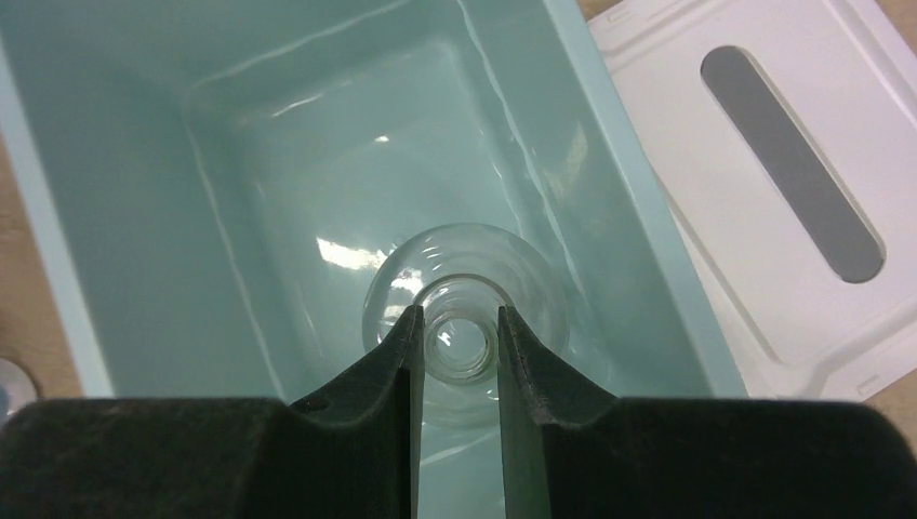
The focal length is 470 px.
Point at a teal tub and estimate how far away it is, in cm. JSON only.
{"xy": [247, 137], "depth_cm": 31.5}
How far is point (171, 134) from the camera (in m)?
0.252
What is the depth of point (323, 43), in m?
0.279
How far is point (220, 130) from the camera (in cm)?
30.5
